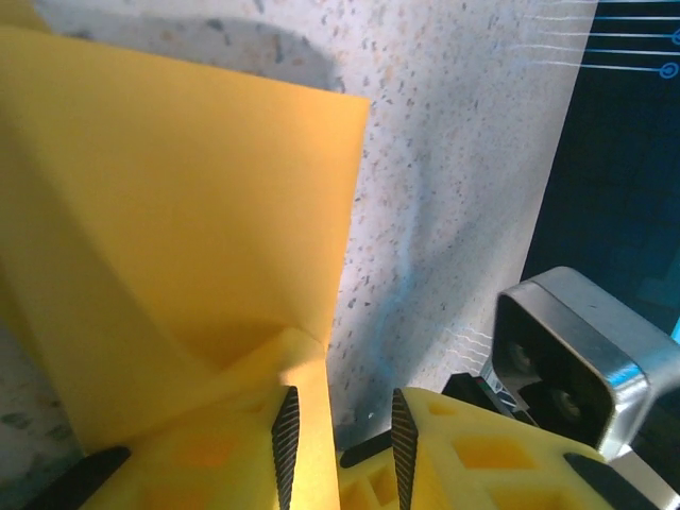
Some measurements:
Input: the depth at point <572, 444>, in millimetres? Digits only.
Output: 65
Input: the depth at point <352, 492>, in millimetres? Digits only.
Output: 133
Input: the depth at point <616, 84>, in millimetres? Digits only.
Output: 523
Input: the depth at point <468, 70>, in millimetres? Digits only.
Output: 161
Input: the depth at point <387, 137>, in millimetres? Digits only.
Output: 119
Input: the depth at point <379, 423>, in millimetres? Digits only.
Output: 194
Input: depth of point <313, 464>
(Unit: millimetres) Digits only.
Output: 113
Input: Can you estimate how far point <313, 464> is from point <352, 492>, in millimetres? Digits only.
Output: 30
